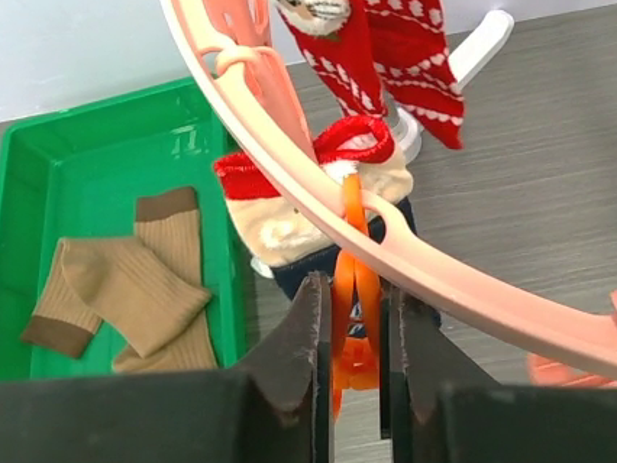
Estimate how far from the lens the orange clip at (358, 279) is. -> Around 13.1 centimetres
My fingers vs the orange clip at (358, 279): how far apart, left to right? -> 0.2 centimetres to the left
